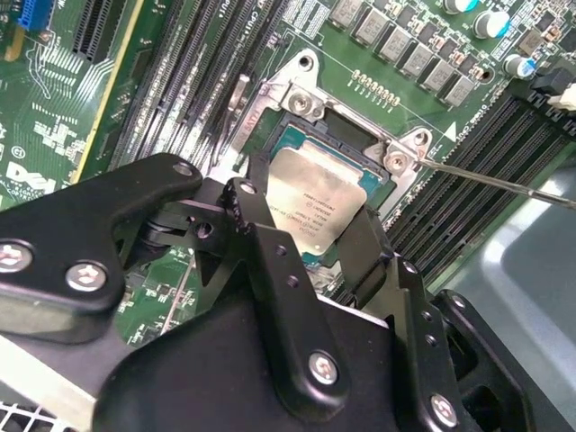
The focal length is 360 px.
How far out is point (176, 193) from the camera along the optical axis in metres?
0.10

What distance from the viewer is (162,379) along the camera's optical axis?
5.4cm

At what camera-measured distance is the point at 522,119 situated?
0.474ft

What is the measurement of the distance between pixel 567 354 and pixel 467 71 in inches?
4.36

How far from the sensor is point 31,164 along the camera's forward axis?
0.486ft

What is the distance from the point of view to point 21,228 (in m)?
0.06

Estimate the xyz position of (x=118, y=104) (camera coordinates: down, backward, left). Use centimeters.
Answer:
(-3.6, -11.8, 5.6)

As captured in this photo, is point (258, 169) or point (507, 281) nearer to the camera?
point (258, 169)

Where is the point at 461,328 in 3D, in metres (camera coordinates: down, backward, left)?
(0.034, -0.104, -0.051)

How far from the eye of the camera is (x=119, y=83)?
0.11 meters

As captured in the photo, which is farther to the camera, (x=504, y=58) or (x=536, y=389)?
(x=504, y=58)

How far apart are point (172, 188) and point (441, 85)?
10.5cm

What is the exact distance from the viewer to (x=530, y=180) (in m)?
0.16

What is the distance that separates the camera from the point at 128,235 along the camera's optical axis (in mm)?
84

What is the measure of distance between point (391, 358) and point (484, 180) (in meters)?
0.07

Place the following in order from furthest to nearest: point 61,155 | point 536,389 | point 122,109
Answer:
point 61,155 > point 122,109 > point 536,389

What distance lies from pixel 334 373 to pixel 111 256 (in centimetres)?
4.6

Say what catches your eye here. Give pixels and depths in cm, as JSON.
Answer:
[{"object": "thin lever", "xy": [503, 184], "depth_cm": 11.1}]
